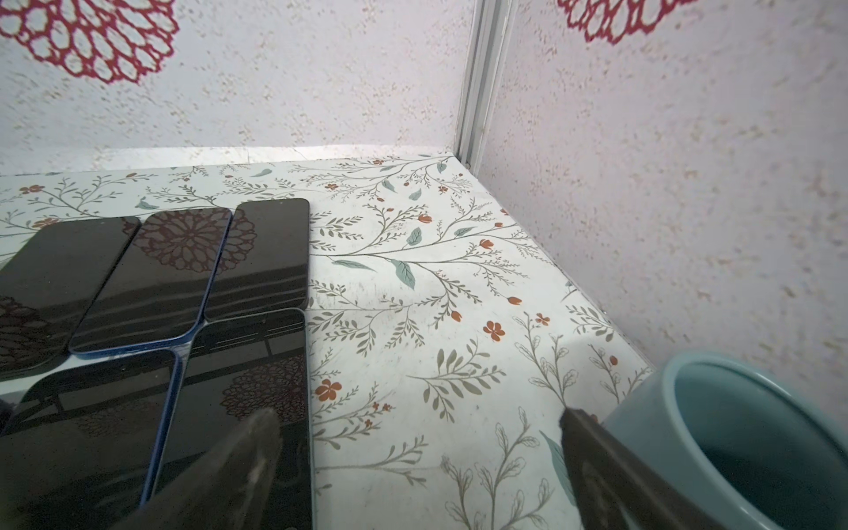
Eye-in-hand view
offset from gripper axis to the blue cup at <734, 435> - 16 centimeters right / 6 centimeters down
